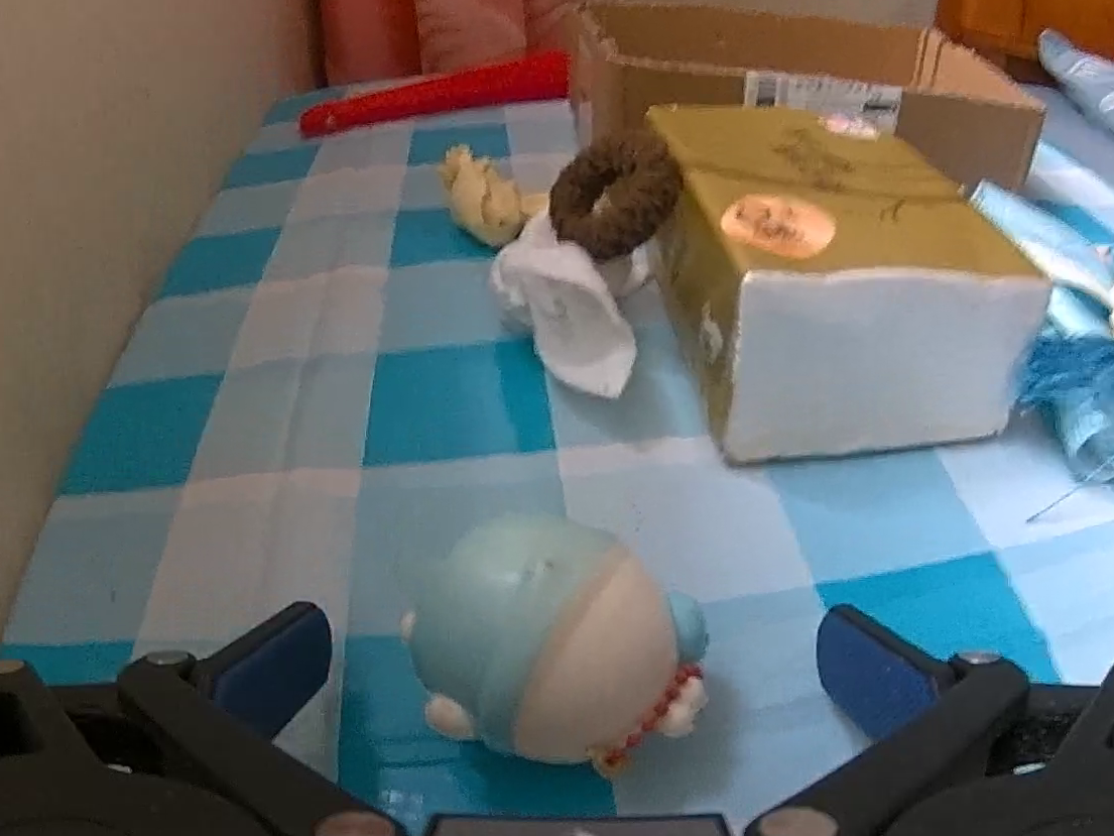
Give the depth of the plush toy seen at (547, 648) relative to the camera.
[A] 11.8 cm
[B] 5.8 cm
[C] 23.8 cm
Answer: A
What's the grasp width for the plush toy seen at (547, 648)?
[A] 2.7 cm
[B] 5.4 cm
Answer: B
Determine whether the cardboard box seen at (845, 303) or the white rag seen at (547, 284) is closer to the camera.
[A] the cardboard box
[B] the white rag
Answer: A
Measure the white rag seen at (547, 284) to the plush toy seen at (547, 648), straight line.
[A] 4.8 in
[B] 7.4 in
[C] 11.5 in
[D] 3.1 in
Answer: A
